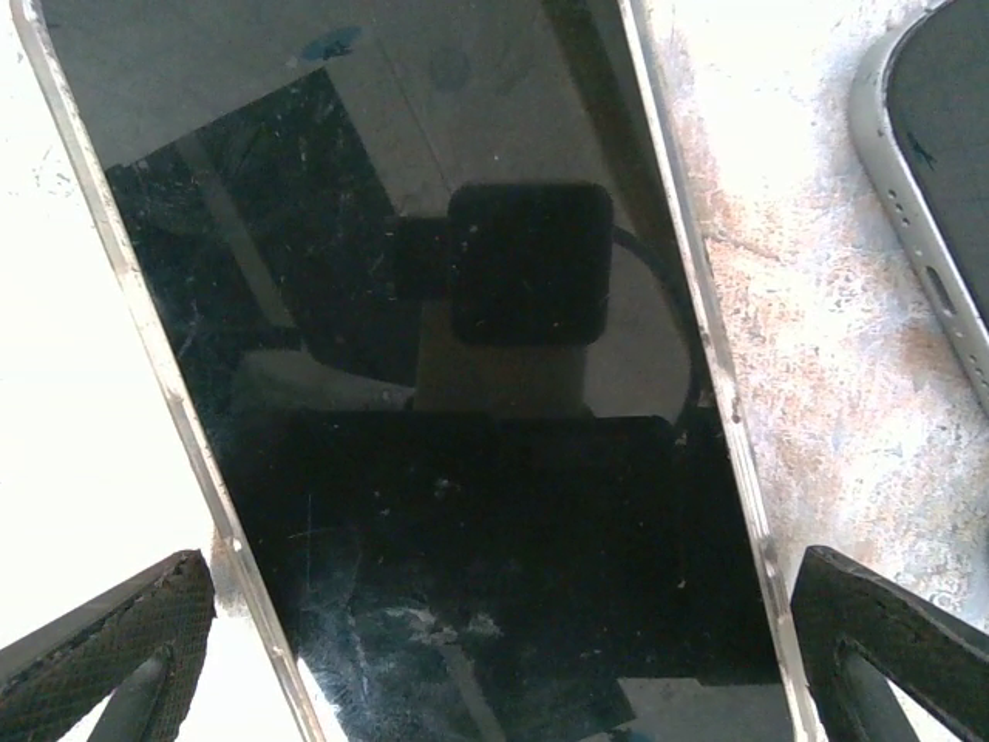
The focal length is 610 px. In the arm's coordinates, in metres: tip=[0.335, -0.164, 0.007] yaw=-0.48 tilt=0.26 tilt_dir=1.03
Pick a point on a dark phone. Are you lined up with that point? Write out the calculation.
Dark phone: pixel (448, 387)
Going straight down, the gripper lands at: (501, 582)
Gap right in the picture ≈ -0.007 m
Gap up in the picture ≈ 0.033 m
Picture right, in the arm's axes = (cos(yaw), sin(yaw)) = (cos(-0.48), sin(-0.48)) = (0.887, -0.462)
Picture up, in the arm's axes = (-sin(yaw), cos(yaw)) = (0.462, 0.887)
Move = gap right × picture right + gap up × picture up = -0.007 × (0.887, -0.462) + 0.033 × (0.462, 0.887) = (0.009, 0.033) m
Goal = tip + move = (0.335, -0.164) + (0.009, 0.033) = (0.344, -0.131) m
Distance to move = √(0.009² + 0.033²) = 0.034 m
Lined up (within 0.02 m)? 0.034 ≥ 0.02, so no
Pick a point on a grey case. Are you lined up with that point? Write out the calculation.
Grey case: pixel (935, 170)
Going straight down, the gripper lands at: (501, 582)
Gap right in the picture ≈ 0.058 m
Gap up in the picture ≈ 0.061 m
Picture right, in the arm's axes = (cos(yaw), sin(yaw)) = (cos(-0.48), sin(-0.48)) = (0.887, -0.462)
Picture up, in the arm's axes = (-sin(yaw), cos(yaw)) = (0.462, 0.887)
Move = gap right × picture right + gap up × picture up = 0.058 × (0.887, -0.462) + 0.061 × (0.462, 0.887) = (0.080, 0.027) m
Goal = tip + move = (0.335, -0.164) + (0.080, 0.027) = (0.415, -0.137) m
Distance to move = √(0.080² + 0.027²) = 0.084 m
Lined up (within 0.02 m)? 0.084 ≥ 0.02, so no
